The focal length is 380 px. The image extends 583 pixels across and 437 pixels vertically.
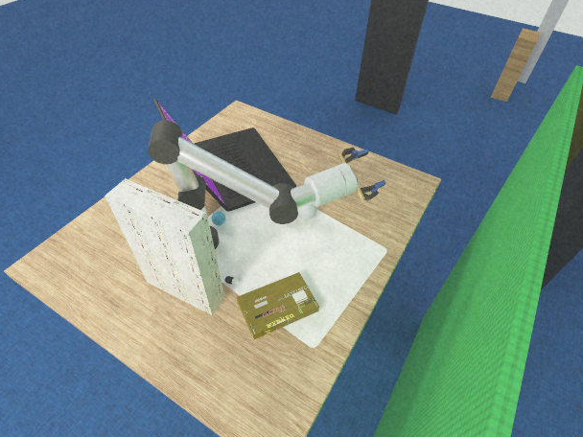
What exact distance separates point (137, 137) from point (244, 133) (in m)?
1.57

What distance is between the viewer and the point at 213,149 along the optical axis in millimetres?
1283

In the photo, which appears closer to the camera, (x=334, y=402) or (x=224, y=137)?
(x=224, y=137)

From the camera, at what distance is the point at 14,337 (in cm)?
167.0

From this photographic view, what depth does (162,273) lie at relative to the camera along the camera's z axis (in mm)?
863

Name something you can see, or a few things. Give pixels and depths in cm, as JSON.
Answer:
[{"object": "box", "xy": [169, 243], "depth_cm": 73.7}]

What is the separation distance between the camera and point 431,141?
267.1cm

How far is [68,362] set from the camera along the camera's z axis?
160.4 centimetres

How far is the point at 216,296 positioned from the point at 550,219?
66.7 centimetres

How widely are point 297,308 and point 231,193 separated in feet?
1.43

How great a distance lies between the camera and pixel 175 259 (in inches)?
30.42

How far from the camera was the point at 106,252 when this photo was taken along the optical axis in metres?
1.01

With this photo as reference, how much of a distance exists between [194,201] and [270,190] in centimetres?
19.0

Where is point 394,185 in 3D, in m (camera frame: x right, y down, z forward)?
(0.329, -0.106, 1.210)

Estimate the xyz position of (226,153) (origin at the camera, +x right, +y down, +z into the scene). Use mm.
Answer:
(-216, -216, 1272)

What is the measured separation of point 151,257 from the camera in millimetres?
825

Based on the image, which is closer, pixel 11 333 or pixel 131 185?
pixel 131 185

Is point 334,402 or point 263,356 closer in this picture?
point 263,356
